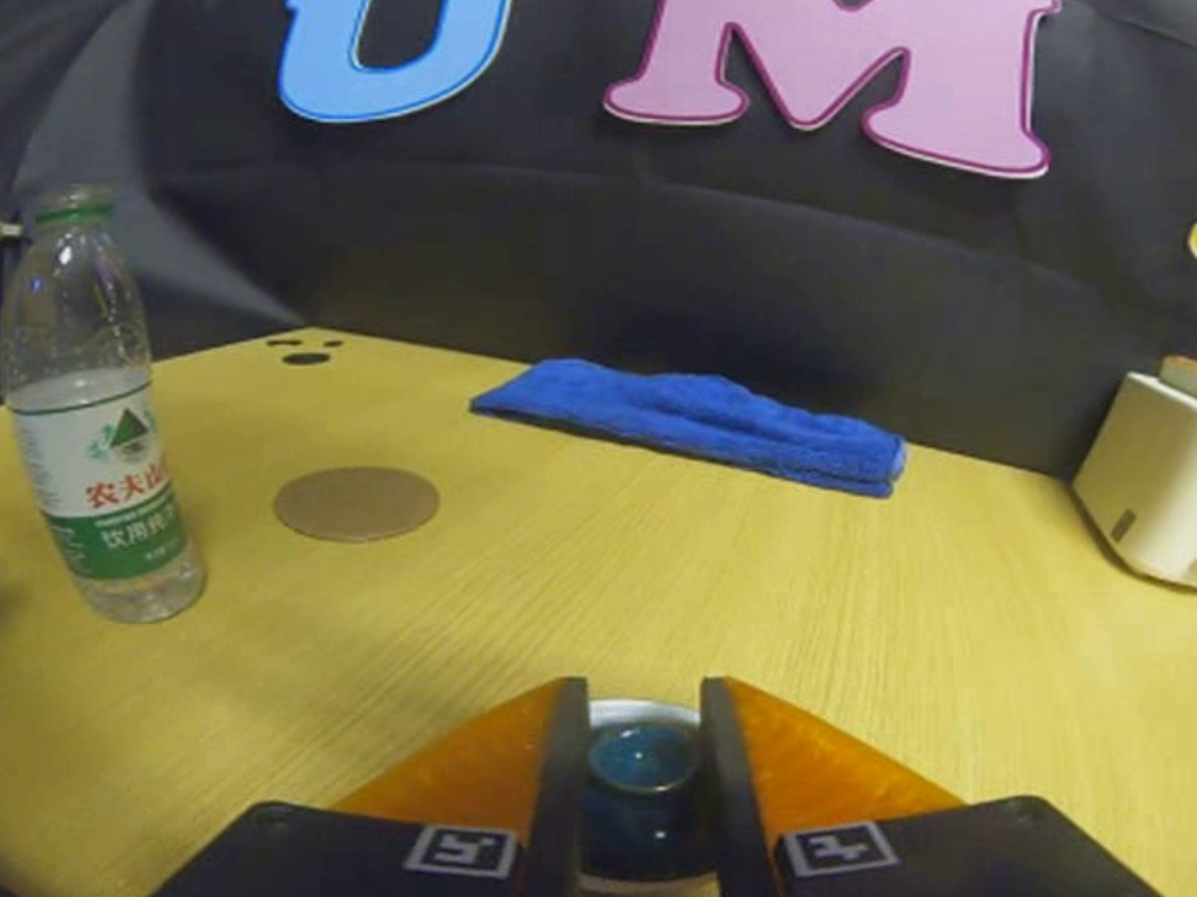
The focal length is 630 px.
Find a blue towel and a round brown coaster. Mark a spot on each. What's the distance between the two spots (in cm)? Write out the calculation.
Blue towel: at (703, 416), depth ≈ 59.8 cm
Round brown coaster: at (351, 505), depth ≈ 38.3 cm
Difference in the image plane ≈ 26.2 cm
Depth difference = 59.8 - 38.3 = 21.5 cm
Distance = √(difference in the image plane² + depth difference²) = √(26.2² + 21.5²) = 33.9 cm
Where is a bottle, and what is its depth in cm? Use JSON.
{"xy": [123, 551], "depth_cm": 20.7}
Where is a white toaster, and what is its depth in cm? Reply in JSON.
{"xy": [1186, 521], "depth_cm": 37.2}
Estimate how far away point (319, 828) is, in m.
0.066
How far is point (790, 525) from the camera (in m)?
0.441
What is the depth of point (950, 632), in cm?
32.8
